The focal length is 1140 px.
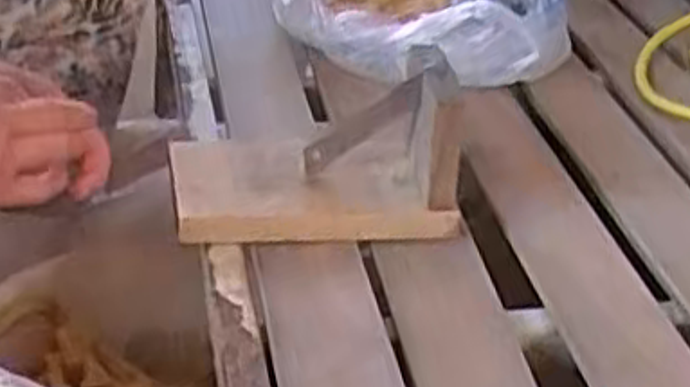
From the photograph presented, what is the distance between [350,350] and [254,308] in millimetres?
57

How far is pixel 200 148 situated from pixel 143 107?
34.8 centimetres

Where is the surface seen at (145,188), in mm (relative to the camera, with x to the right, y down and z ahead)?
(-164, -5, 926)

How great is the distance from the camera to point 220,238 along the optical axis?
625mm

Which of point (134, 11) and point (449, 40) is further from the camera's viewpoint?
point (134, 11)

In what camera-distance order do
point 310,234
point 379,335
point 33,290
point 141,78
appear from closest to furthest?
point 379,335
point 310,234
point 33,290
point 141,78

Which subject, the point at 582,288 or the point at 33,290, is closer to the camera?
the point at 582,288

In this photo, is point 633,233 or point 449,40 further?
point 449,40

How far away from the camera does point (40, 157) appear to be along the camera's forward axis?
1.884ft

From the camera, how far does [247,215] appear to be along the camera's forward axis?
2.063ft

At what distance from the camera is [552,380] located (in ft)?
2.87

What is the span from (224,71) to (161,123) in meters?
0.19

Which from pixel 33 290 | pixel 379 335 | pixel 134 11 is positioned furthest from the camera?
pixel 134 11

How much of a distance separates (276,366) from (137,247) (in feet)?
0.86

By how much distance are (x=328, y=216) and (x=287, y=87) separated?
0.22 meters

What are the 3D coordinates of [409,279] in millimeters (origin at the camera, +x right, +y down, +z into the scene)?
(35, 46, 612)

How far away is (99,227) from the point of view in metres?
0.84

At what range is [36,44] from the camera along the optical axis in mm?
795

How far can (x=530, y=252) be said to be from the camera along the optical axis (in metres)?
0.65

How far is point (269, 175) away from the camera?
682 millimetres

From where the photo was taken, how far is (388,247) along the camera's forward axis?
63.2 centimetres

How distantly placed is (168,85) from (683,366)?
0.60 m

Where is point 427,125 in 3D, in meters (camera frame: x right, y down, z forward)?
(0.047, -0.039, 0.645)
